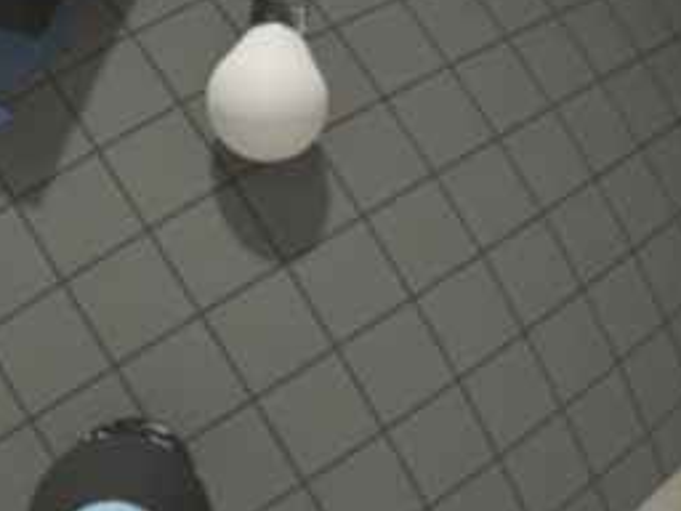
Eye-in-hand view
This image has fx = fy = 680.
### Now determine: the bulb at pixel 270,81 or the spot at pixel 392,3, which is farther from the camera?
spot at pixel 392,3

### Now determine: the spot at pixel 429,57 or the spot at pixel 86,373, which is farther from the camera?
spot at pixel 429,57

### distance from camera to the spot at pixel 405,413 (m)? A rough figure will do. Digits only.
0.31

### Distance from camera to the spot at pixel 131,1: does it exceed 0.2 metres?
Yes.

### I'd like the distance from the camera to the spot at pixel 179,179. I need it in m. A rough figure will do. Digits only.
0.30

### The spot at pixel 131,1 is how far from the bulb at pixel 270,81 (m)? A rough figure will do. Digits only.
0.10

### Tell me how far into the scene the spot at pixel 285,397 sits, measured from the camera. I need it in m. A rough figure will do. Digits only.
0.29

